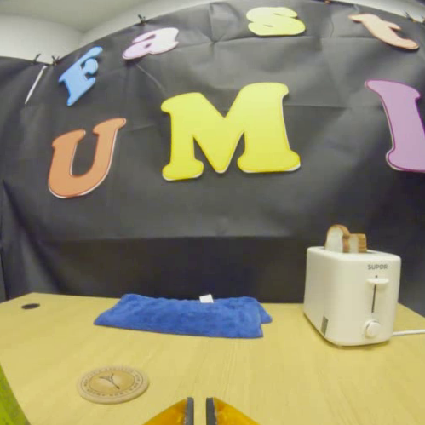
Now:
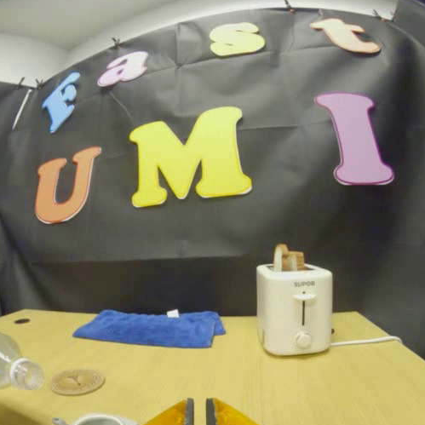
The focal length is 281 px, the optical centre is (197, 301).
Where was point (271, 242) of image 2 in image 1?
[322, 223]
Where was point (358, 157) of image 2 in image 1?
[409, 144]
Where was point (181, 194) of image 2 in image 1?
[220, 168]
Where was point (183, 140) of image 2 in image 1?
[223, 111]
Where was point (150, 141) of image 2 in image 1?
[185, 112]
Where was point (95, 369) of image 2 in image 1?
[133, 362]
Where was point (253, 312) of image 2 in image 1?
[299, 298]
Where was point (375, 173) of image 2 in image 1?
[424, 161]
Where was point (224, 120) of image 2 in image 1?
[269, 95]
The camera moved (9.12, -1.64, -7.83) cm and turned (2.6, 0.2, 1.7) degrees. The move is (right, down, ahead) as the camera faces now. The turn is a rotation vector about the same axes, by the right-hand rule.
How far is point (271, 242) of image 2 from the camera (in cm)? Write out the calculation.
Same point in image 1: (322, 223)
Lens distortion: too large to triangulate
Depth by eye ≈ 68.6 cm
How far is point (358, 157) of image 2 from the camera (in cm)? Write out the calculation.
Same point in image 1: (409, 144)
Lens distortion: too large to triangulate
Depth by eye ≈ 52.0 cm
